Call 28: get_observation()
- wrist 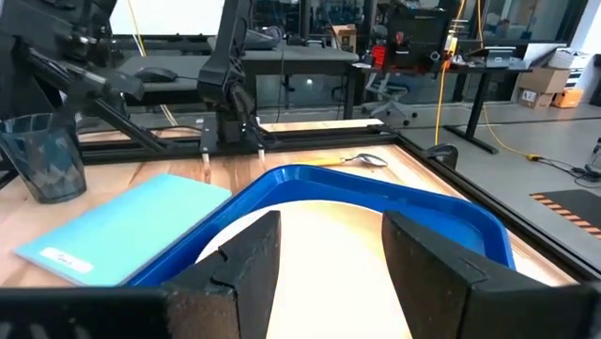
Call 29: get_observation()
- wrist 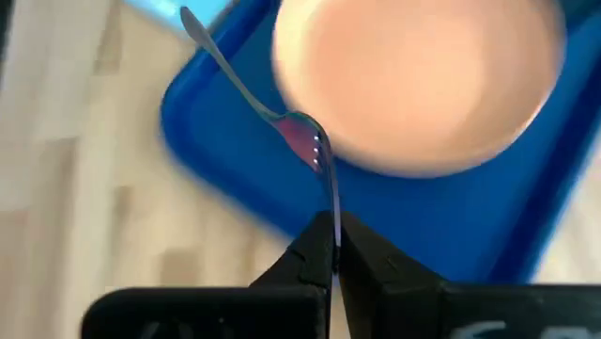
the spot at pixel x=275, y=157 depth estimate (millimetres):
290
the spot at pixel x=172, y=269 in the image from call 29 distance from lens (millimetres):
267
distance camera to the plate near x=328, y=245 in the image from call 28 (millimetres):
371
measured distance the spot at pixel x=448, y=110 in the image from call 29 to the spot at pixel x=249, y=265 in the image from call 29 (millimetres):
225
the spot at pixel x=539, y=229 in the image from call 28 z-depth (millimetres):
398
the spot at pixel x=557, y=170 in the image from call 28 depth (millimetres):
2584
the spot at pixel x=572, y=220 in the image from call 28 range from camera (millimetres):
1902
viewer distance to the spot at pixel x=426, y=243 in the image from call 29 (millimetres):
265
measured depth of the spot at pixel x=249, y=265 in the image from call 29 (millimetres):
266
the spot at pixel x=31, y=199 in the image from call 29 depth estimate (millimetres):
288
